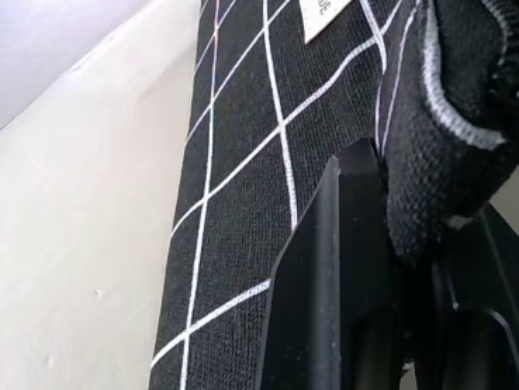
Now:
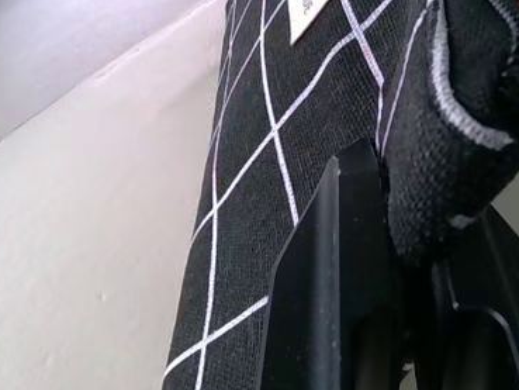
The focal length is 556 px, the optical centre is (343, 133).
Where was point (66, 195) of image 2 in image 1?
[53, 194]
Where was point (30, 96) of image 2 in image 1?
[8, 98]
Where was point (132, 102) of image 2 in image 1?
[111, 92]
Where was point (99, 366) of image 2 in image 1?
[101, 362]
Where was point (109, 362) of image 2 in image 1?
[110, 356]
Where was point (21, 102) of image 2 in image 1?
[0, 105]
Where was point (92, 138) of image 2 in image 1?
[73, 134]
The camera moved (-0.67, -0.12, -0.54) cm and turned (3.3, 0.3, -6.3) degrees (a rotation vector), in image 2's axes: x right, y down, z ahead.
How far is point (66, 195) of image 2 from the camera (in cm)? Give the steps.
Same point in image 1: (53, 194)
Lens distortion: small
With the camera's turn undone = (53, 194) rotated by (-3.3, -0.3, 6.3) degrees = (41, 194)
Parallax in x = 41 - 66 = -25 px
Pixels from centre = 41 - 343 = -302 px
Depth = (focal length × move right - pixels from centre × move ahead) / parallax = (556 × (-0.67) - (-302) × (-0.54)) / (-25) = (-372.52 - 163.08) / (-25) = -535.6 / (-25) = 21.4 cm
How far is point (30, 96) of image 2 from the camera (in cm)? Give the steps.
Same point in image 1: (8, 98)
Lens distortion: too large to triangulate
Depth by eye ≈ 26.1 cm
